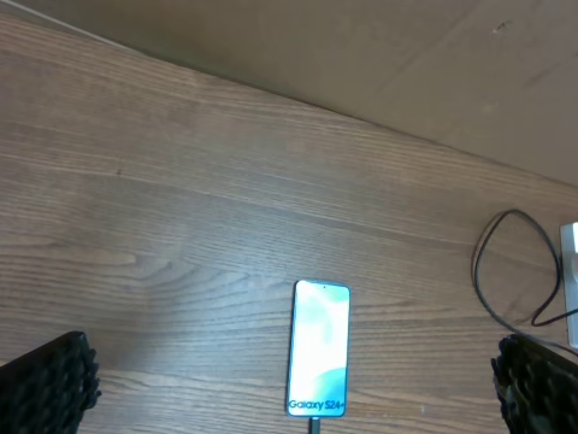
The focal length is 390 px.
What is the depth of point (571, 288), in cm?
64.4
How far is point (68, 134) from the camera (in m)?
0.448
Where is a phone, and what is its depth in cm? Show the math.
Pixel: (317, 385)
Edges: (291, 347), (347, 351)
Span in the image = sqrt((347 - 291)**2 + (351 - 347)**2) = 56 px
True span ~ 7.3 cm
Distance from the camera = focal length * true span / span in the image = 390 * 7.3 / 56 = 50.8 cm
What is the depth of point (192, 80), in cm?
51.4
